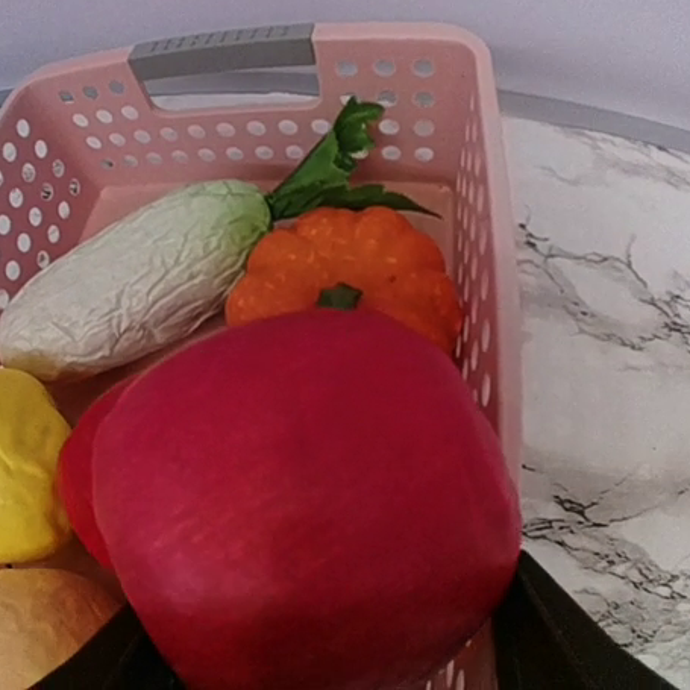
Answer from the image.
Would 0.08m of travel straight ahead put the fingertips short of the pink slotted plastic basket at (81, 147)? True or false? True.
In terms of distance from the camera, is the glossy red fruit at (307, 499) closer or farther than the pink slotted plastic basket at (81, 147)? Closer.
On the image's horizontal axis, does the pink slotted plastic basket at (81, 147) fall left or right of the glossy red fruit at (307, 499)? Left.
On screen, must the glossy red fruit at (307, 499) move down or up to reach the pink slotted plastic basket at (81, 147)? Up.
